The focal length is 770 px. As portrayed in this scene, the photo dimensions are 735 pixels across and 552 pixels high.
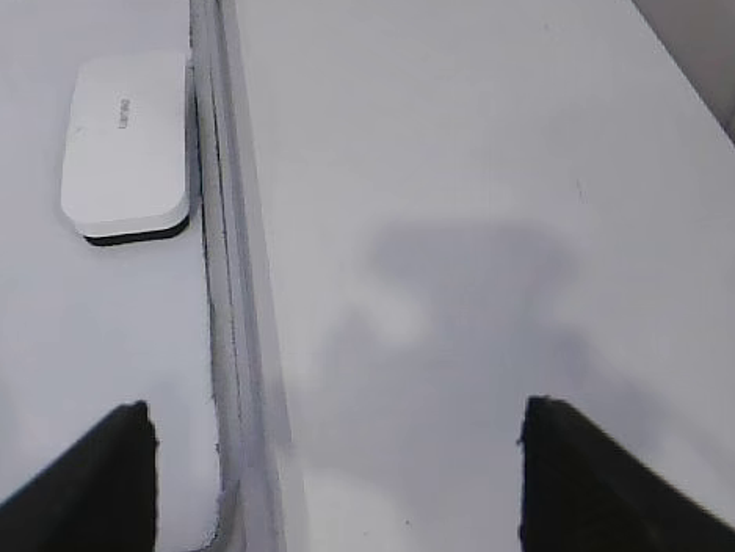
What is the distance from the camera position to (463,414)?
0.331m

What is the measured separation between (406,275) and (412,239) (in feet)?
0.076

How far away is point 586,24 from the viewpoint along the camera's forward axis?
49.4 cm

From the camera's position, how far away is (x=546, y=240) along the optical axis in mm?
388

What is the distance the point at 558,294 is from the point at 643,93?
0.519 feet

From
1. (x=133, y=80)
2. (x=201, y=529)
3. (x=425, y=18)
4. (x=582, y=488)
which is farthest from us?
(x=425, y=18)

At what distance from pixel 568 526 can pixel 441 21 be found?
446 millimetres

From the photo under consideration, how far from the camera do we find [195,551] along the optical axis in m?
0.285

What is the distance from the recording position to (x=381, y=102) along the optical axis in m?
0.454

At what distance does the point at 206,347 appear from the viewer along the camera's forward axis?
0.345m

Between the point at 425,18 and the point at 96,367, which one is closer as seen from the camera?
the point at 96,367

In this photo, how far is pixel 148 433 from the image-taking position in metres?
0.113

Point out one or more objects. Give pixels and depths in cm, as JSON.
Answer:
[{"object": "eraser", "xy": [127, 149], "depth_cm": 39.2}]

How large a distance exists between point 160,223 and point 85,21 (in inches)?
8.28

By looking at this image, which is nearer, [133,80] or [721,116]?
[133,80]

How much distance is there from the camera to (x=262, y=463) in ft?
1.017

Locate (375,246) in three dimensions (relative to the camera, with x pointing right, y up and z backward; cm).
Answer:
(0.4, 1.5, -38.8)

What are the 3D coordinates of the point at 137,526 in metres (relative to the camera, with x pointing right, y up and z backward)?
(-0.032, -0.035, -0.107)
